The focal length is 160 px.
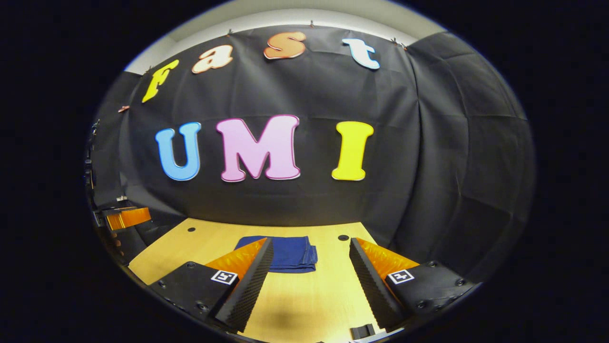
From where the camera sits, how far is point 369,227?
782 millimetres

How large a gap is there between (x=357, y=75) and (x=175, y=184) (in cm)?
113.2

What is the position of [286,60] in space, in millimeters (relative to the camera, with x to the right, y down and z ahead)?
(-86, -589, 495)

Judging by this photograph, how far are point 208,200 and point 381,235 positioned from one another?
1.005 metres

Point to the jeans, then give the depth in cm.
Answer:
(292, 254), 52.8 cm

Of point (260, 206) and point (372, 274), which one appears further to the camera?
point (260, 206)

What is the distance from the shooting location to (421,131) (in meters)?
0.607

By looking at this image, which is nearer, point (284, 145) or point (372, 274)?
point (372, 274)

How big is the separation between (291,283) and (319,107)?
2.571 ft

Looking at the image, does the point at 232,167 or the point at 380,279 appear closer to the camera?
the point at 380,279

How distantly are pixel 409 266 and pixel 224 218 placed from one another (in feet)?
2.840

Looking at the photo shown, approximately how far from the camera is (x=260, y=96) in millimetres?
540

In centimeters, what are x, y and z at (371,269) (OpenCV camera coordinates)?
(4.7, 7.5, 8.0)

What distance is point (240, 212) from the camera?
720mm

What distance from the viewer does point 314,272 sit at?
45.9 centimetres

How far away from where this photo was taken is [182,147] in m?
0.547

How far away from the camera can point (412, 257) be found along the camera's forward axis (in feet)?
1.848

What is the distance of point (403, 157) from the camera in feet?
2.164
